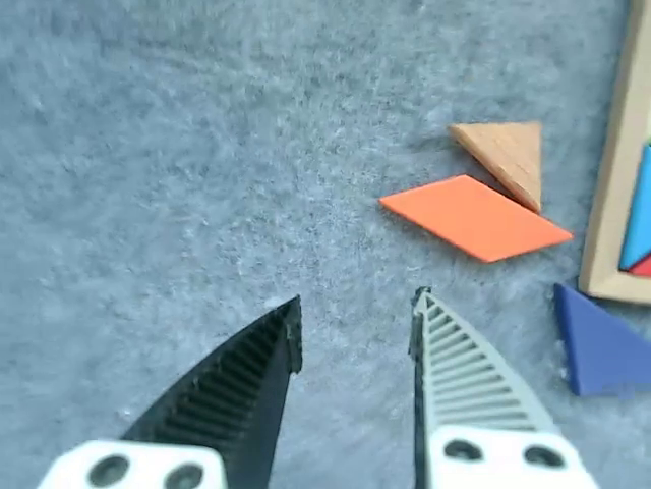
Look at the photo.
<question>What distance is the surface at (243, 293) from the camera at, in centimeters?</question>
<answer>19.1 centimeters</answer>
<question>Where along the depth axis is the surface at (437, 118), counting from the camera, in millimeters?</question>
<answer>181 millimeters</answer>
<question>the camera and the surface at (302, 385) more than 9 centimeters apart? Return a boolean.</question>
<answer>true</answer>
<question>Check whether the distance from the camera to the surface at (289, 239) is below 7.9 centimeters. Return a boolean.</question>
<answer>false</answer>
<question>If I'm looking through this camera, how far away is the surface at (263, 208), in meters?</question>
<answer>0.188 meters</answer>
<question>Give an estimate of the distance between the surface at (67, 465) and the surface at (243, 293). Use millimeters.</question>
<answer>122 millimeters</answer>
